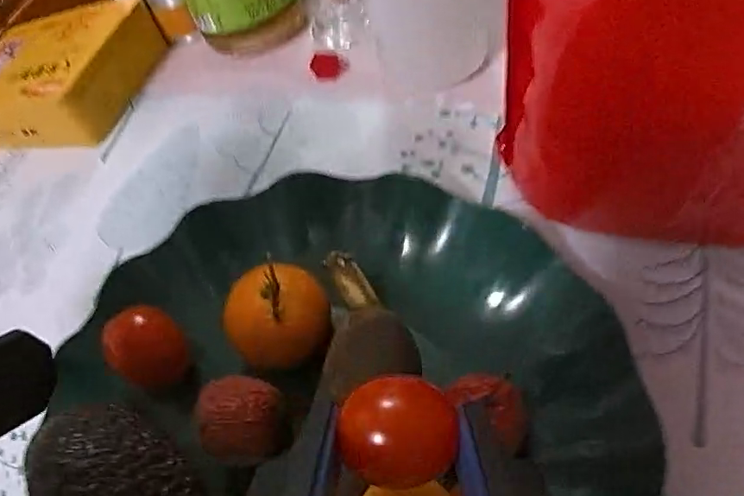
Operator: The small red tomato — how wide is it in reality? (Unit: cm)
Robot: About 2.6cm.
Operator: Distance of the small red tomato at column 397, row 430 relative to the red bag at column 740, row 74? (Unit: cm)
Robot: About 11.6cm.
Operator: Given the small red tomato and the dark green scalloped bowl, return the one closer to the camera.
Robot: The small red tomato.
